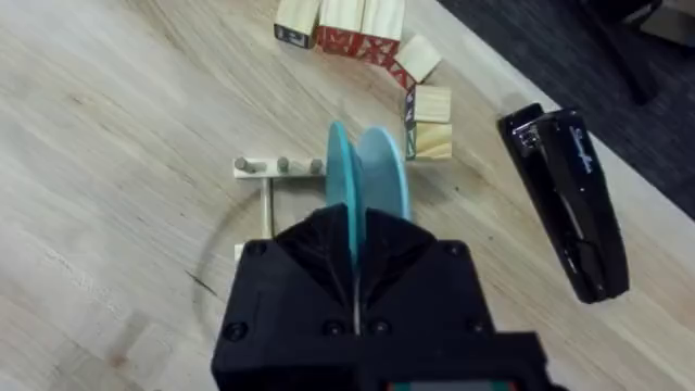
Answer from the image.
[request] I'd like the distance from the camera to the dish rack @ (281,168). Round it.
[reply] Roughly 12 inches
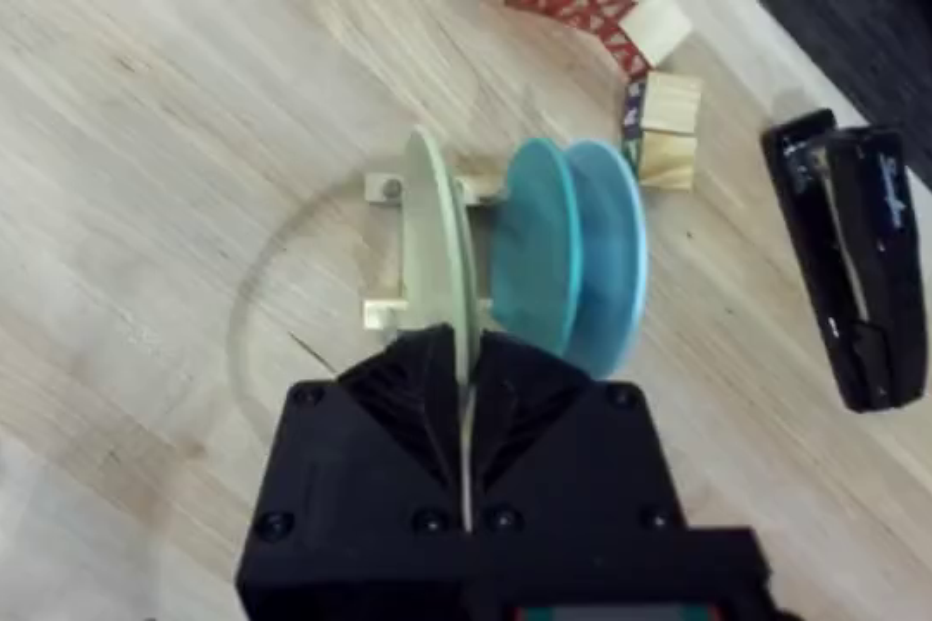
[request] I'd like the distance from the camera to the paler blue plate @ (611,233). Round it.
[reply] Roughly 10 inches
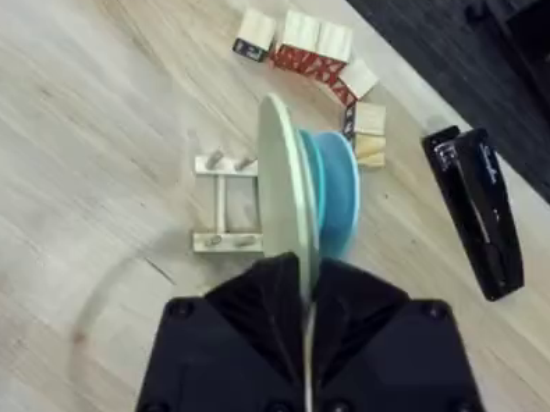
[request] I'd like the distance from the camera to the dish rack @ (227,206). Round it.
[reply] Roughly 18 inches
